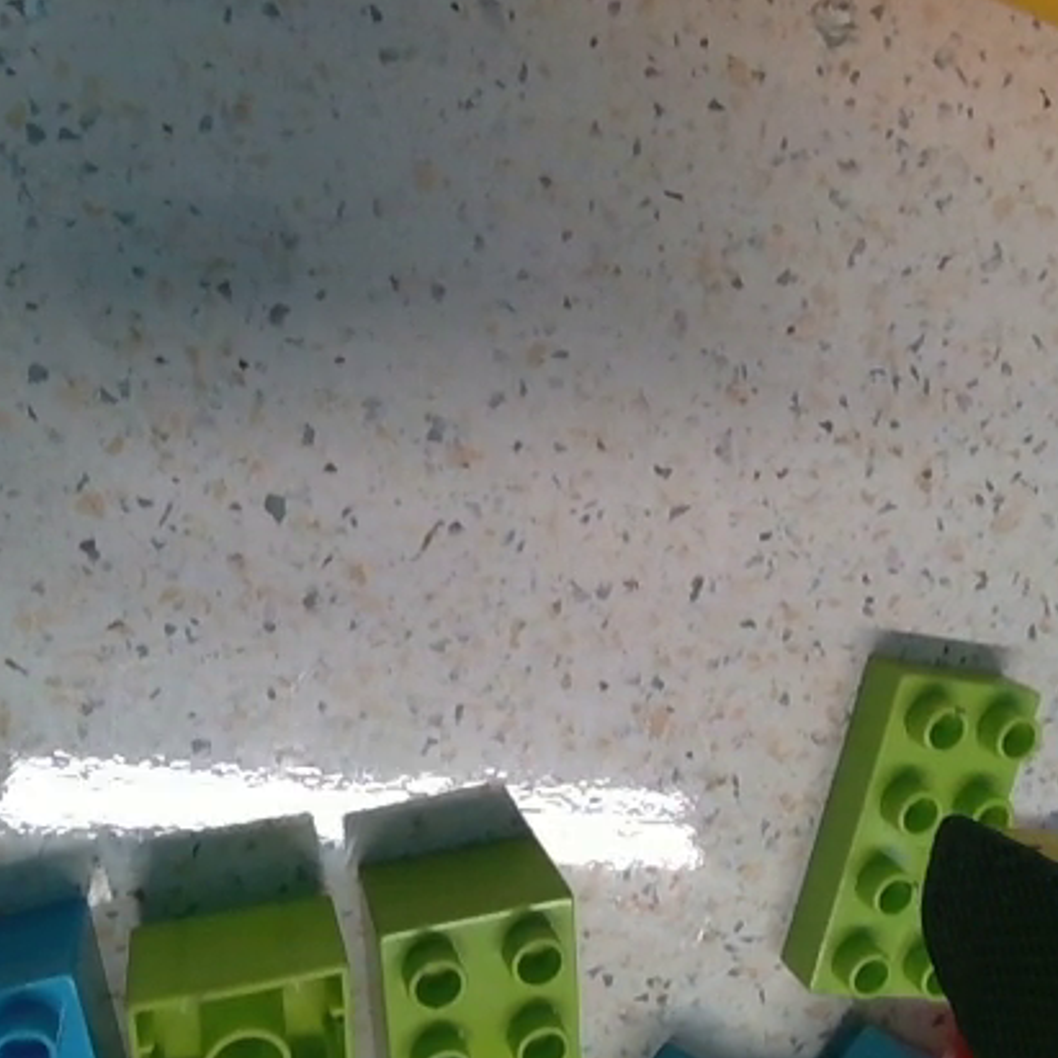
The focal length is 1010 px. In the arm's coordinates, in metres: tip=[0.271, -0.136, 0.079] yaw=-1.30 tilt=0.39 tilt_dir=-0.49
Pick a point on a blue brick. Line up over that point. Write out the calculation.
Blue brick: pixel (21, 1054)
Going straight down, the gripper lands at: (335, 644)
Error right in the picture: about -0.050 m
Error up in the picture: about -0.052 m
Picture right, in the arm's axes = (cos(yaw), sin(yaw)) = (cos(-1.30), sin(-1.30)) = (0.267, -0.964)
Picture up, in the arm's axes = (-sin(yaw), cos(yaw)) = (0.964, 0.267)
Move = error right * picture right + error up * picture up = -0.050 * (0.267, -0.964) + (-0.052) * (0.964, 0.267) = (-0.063, 0.034) m
Goal = tip + move = (0.271, -0.136) + (-0.063, 0.034) = (0.208, -0.102) m
Length of the move = sqrt((-0.063)^2 + 0.034^2) = 0.072 m
Already lined up (within 0.02 m)? 0.072 >= 0.02, so no
